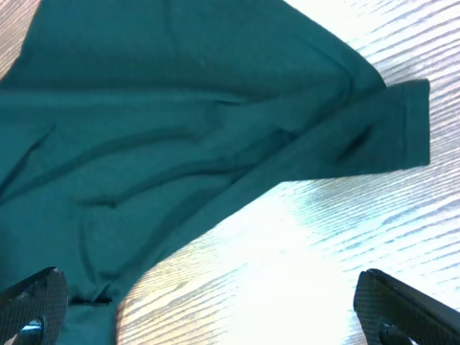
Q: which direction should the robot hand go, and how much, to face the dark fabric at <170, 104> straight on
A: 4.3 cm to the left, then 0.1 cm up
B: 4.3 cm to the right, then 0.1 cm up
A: A
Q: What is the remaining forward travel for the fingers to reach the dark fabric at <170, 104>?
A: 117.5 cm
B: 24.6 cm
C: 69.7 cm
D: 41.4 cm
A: B
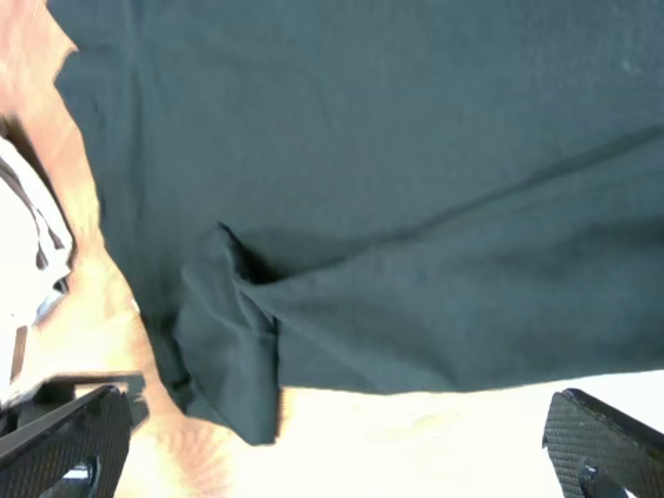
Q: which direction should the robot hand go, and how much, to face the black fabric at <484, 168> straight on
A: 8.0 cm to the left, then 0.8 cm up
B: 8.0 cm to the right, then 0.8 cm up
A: B
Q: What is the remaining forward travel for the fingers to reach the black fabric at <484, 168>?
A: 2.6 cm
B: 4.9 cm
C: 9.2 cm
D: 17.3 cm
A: D
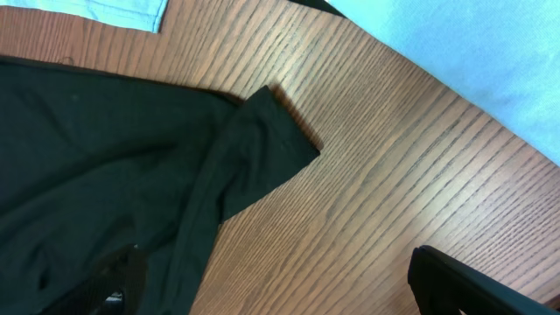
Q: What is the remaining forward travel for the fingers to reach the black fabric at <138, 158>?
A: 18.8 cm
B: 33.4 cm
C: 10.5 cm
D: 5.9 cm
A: A
